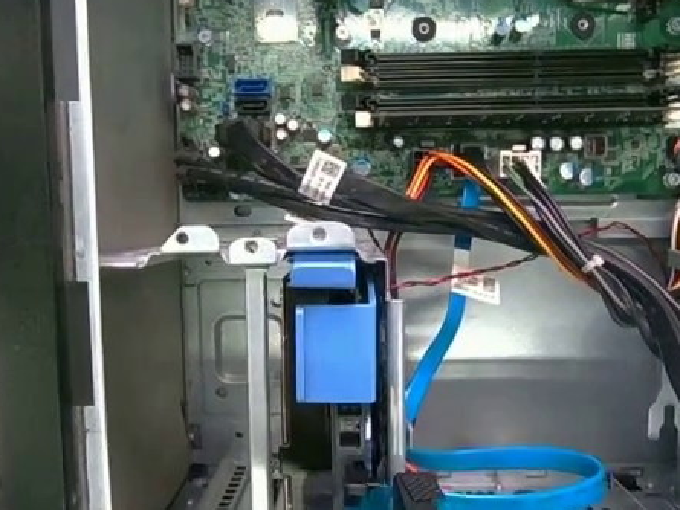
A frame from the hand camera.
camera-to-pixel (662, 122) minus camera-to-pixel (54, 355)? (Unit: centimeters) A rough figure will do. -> 14 cm
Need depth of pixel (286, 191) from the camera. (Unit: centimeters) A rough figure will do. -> 24 cm
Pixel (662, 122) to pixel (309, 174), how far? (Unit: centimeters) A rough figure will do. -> 18 cm
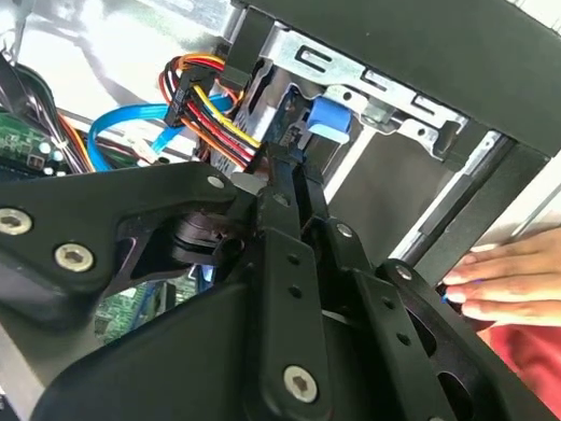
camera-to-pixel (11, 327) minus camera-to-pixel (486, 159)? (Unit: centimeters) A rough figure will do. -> -11 cm
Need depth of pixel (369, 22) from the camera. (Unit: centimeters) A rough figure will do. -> 13 cm
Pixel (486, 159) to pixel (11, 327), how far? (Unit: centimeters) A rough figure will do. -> 17 cm
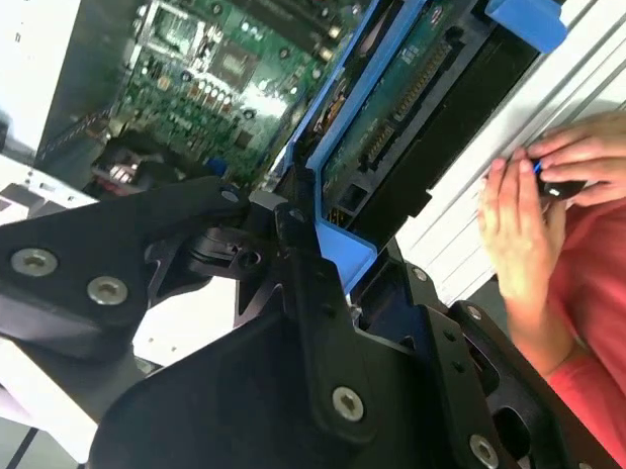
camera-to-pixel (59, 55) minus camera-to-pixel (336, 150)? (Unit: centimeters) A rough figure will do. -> 13 cm
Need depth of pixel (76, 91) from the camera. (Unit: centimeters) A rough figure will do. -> 32 cm
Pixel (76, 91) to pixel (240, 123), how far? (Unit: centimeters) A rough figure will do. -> 16 cm
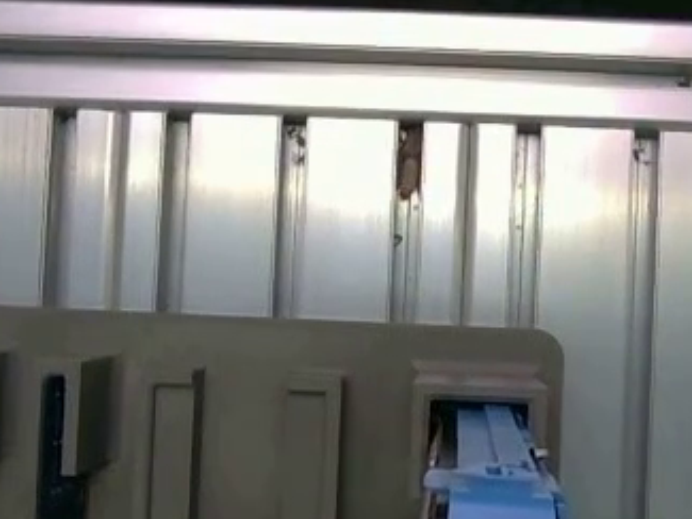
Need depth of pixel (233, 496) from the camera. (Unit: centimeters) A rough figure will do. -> 28 cm
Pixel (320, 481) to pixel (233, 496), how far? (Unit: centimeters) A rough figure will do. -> 3 cm
